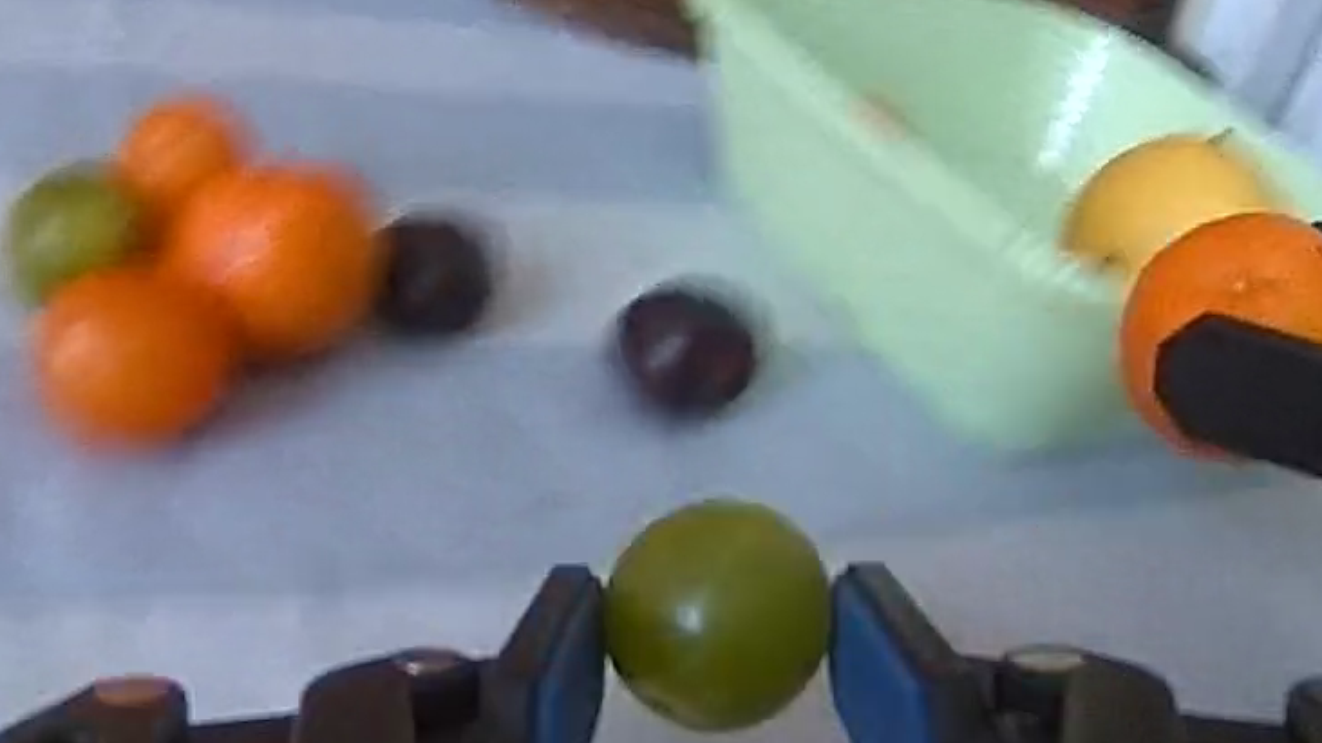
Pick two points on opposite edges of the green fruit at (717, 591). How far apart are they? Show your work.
True size: about 2.6 cm
Edge pixels: (717, 501), (717, 731)
Apparent size = 731 - 501 = 230 px
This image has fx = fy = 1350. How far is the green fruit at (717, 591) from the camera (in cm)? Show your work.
Depth = focal length * true size / apparent size = 1350 * 2.6 / 230 = 15.3 cm
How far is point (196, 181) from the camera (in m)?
0.233
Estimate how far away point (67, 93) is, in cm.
29.9
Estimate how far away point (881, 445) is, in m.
0.277
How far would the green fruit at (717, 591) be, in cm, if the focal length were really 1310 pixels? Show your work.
Depth = focal length * true size / apparent size = 1310 * 2.6 / 230 = 14.8 cm
